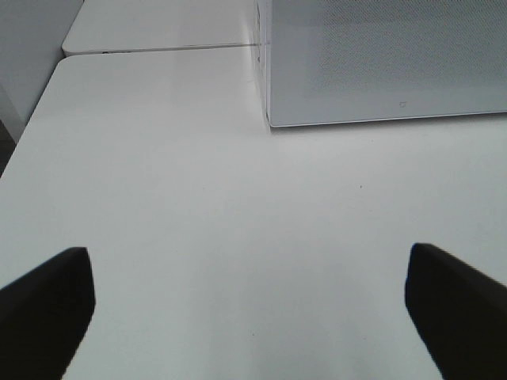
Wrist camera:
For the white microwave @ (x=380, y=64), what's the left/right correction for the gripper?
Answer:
6.1 inches to the right
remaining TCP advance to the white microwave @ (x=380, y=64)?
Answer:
14.5 inches
